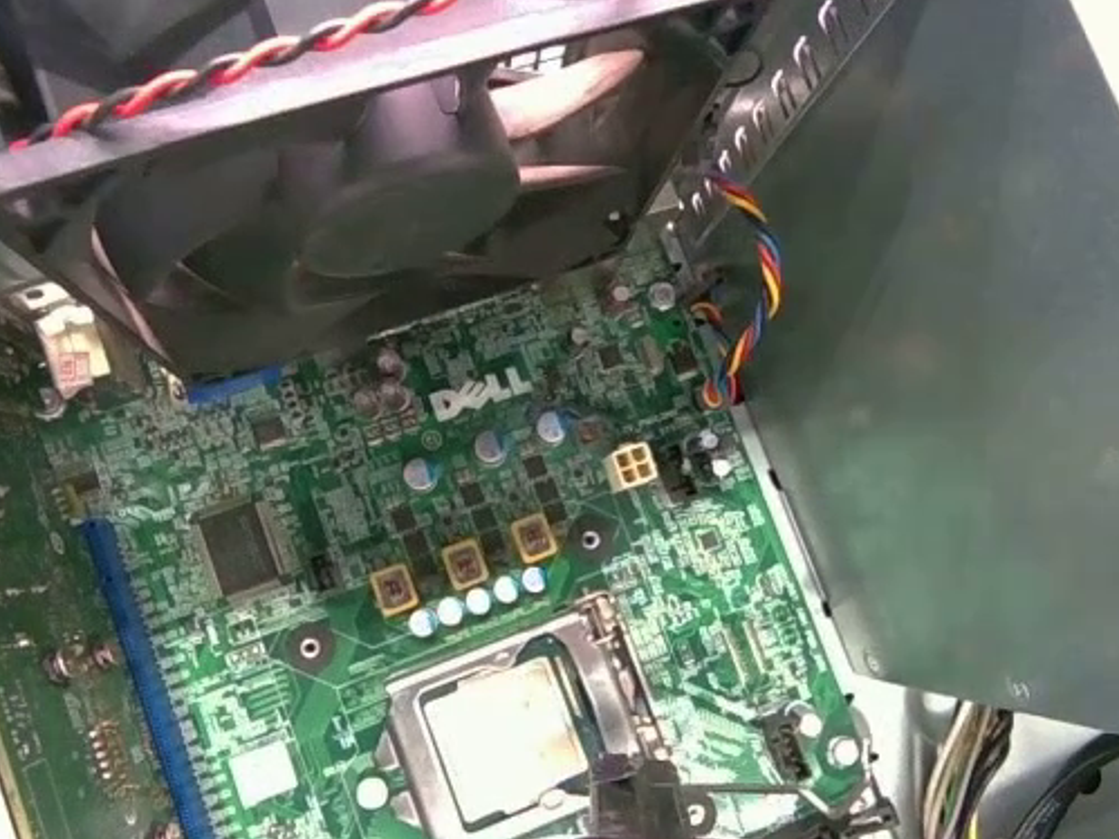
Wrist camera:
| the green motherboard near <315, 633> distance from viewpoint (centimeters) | 21.9 |
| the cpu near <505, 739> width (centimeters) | 3.4 |
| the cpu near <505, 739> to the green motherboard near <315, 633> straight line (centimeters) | 5.4 |
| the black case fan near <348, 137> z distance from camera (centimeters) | 12.1 |
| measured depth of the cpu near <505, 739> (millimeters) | 217 |
